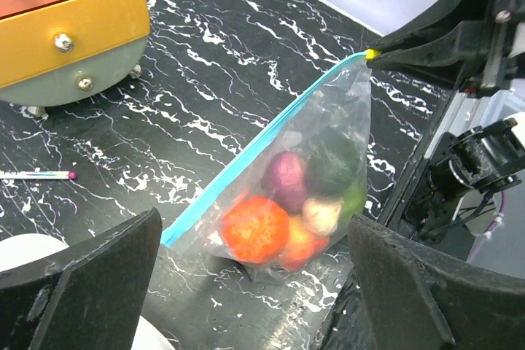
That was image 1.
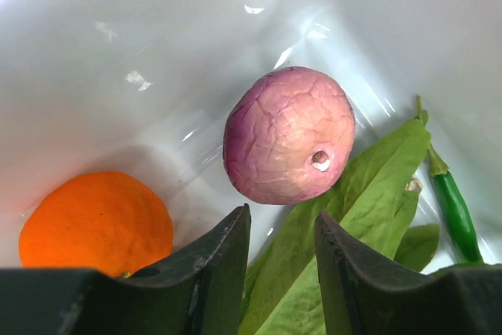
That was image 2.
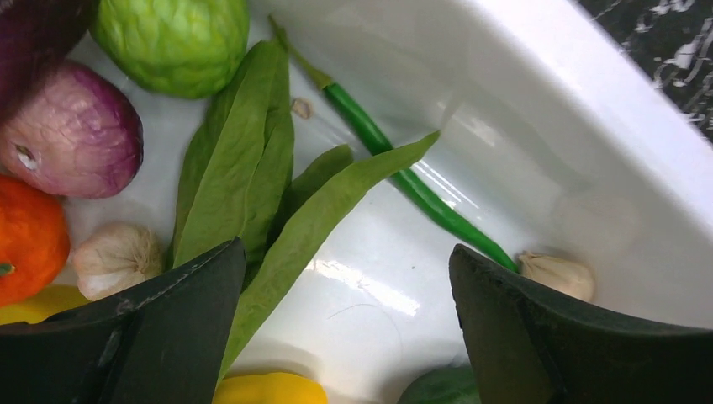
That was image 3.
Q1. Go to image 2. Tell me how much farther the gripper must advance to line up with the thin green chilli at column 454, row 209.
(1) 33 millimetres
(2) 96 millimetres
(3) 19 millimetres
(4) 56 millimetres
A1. 1

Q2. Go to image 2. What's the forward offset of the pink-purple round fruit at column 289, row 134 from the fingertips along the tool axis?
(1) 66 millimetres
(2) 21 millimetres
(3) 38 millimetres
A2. 2

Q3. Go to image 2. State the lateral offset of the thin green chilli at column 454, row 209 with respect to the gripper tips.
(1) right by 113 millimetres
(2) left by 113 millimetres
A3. 1

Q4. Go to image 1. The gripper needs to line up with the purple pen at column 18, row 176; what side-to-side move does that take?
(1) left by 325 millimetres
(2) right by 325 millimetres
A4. 1

